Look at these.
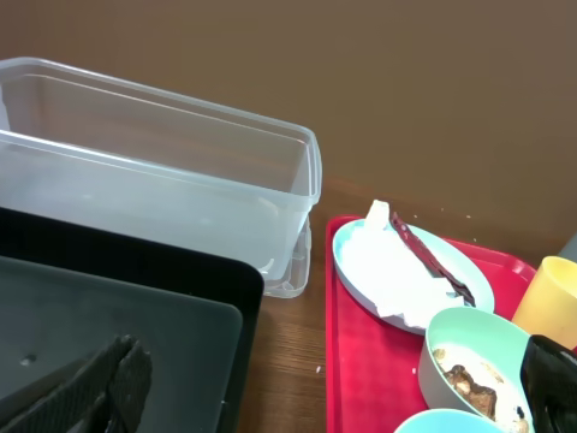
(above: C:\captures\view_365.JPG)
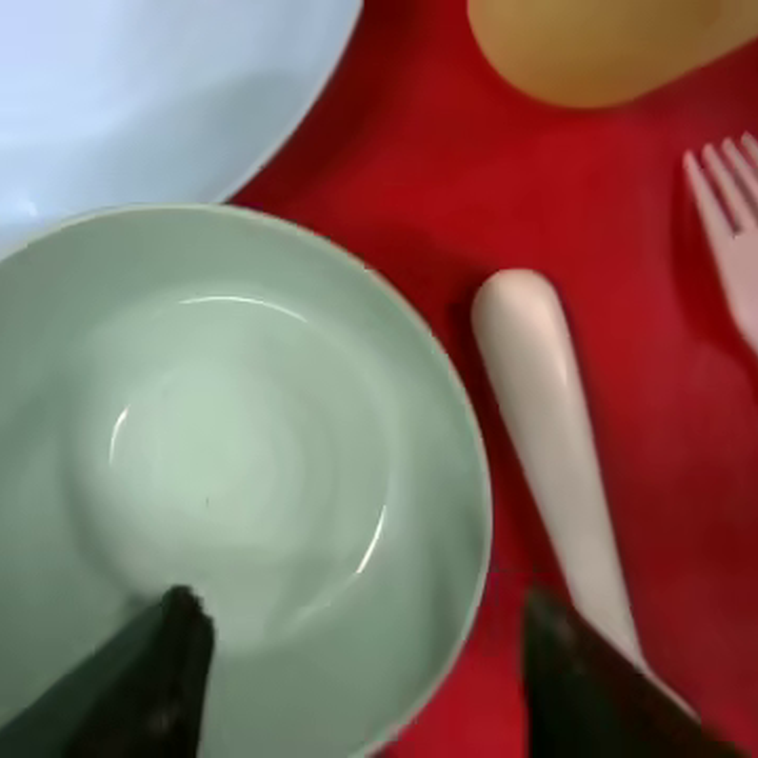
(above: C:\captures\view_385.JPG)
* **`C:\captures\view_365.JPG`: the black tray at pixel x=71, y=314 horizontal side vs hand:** left
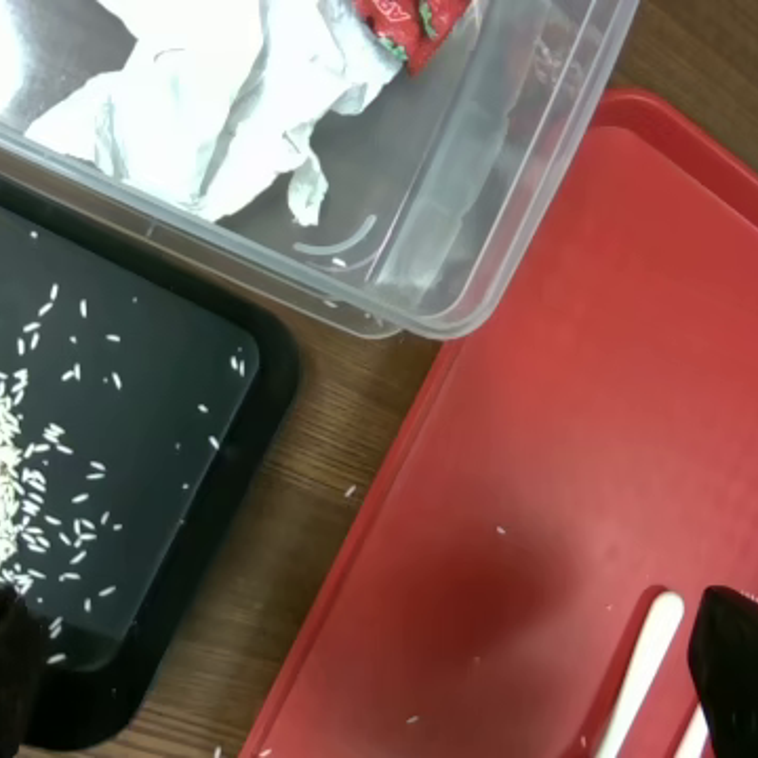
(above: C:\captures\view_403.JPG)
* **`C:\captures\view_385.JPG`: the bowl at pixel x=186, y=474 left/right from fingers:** left 45 millimetres
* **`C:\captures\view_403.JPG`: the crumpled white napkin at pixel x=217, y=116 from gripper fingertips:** 207 millimetres
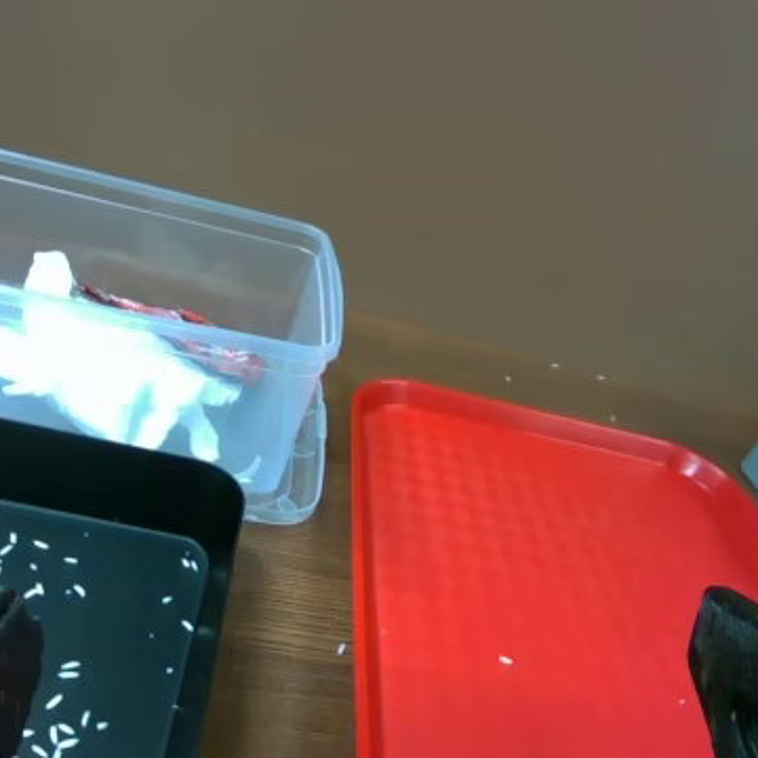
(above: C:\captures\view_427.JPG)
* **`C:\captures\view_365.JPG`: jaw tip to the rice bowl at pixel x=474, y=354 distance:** 293 millimetres
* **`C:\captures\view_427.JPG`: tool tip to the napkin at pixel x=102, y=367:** 253 millimetres
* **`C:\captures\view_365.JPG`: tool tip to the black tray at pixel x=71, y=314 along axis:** 146 millimetres
